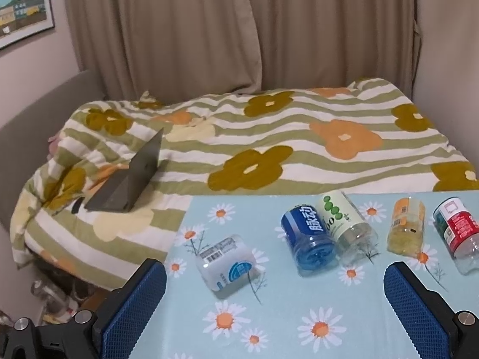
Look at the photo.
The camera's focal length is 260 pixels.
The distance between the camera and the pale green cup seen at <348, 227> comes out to 14.5 inches.
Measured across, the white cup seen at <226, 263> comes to 3.1 inches.
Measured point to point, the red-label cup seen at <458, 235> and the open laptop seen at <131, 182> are 34.0 inches apart.
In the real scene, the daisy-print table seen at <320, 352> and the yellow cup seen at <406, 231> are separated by 8.4 inches, point to point.
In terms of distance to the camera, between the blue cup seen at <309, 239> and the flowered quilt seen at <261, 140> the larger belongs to the flowered quilt.
